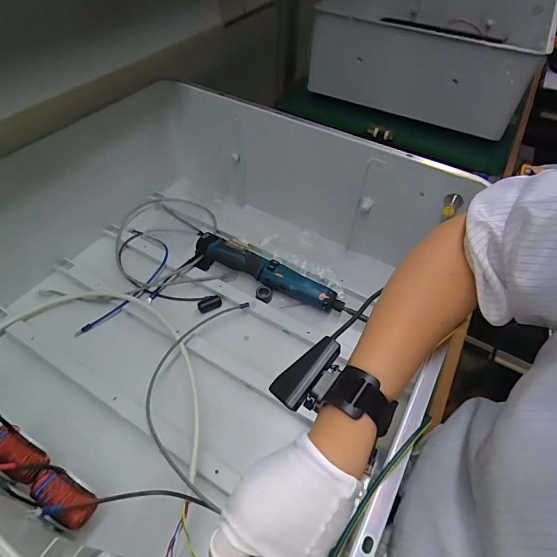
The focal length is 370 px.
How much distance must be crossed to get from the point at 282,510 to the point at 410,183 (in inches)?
19.87

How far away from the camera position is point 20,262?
0.961m

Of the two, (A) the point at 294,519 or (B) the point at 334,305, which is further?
(B) the point at 334,305

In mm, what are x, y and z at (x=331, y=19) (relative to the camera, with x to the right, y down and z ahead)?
(174, -857, 1239)

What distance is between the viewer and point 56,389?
1.728ft

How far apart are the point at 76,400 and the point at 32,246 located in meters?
0.626

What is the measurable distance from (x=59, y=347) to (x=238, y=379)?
11.24 inches

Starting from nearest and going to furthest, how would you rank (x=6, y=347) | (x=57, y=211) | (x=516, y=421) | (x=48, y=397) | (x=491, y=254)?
(x=516, y=421) → (x=491, y=254) → (x=48, y=397) → (x=6, y=347) → (x=57, y=211)

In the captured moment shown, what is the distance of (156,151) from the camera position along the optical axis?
2.919ft

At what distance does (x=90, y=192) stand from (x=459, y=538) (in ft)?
3.304

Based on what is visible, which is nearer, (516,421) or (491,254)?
(516,421)

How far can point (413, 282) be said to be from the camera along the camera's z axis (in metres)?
0.324

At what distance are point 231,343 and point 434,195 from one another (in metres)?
0.396

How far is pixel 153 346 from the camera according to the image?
58.8cm

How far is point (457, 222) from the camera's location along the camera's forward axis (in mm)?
346

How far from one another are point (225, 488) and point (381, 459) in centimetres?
22.2

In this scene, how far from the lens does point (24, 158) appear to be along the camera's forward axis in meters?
0.892

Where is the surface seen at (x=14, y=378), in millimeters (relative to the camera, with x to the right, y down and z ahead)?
(-376, 143, 533)

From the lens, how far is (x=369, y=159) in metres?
0.611

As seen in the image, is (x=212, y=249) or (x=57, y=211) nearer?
(x=212, y=249)

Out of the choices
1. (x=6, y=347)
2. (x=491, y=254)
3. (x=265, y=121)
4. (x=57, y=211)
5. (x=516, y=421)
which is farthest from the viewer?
(x=57, y=211)

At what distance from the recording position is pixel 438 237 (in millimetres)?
348

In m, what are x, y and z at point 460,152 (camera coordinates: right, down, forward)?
(0.566, -0.392, 1.163)
